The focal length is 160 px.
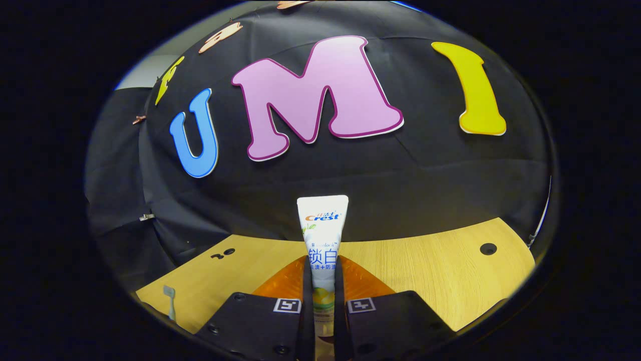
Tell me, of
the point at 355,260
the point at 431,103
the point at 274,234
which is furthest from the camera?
the point at 274,234

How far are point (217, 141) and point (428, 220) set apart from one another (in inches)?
24.95

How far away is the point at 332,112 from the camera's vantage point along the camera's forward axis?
293 millimetres

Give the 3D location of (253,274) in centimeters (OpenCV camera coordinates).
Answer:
(-20.0, 29.9, 37.9)

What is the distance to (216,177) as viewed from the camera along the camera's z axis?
0.448m

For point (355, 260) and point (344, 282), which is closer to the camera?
point (344, 282)

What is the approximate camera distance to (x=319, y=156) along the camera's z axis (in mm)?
342

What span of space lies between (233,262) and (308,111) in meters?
0.578

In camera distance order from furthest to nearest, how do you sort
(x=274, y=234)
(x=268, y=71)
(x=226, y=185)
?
(x=274, y=234), (x=226, y=185), (x=268, y=71)

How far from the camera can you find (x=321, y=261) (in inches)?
4.68

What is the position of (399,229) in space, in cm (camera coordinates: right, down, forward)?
(21.5, 13.8, 38.9)

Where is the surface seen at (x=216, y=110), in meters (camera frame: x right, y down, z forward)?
(-0.293, -0.236, 0.333)

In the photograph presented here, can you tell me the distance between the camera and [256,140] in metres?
0.347

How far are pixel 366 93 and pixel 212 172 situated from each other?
0.510 meters

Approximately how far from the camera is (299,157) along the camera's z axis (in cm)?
35.2

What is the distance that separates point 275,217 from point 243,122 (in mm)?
328

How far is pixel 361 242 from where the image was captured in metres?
0.440

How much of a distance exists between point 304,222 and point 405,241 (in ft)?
1.221

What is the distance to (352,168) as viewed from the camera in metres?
0.338

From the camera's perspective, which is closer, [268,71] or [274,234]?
[268,71]

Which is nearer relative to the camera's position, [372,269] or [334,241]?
[334,241]

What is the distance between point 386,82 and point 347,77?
8.1 centimetres

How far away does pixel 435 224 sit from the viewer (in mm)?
349
